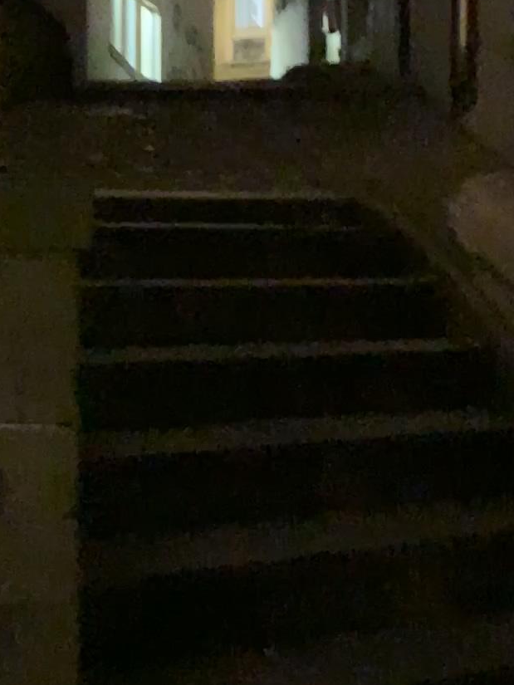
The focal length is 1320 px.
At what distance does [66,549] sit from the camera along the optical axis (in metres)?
1.77

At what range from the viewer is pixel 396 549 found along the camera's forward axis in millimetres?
3184

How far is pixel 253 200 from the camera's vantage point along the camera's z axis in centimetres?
478

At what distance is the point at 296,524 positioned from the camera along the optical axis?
124 inches

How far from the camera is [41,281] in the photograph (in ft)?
5.70

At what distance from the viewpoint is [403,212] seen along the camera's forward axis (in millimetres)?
4901
